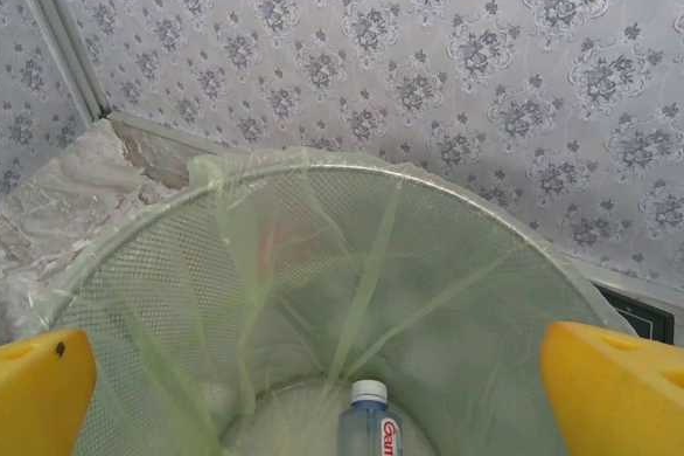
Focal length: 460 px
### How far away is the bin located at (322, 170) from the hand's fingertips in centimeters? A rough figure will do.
17 cm

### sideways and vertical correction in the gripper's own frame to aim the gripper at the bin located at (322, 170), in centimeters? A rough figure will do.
1 cm right; 4 cm down

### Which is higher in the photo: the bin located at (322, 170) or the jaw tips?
the bin located at (322, 170)

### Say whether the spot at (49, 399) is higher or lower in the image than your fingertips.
lower

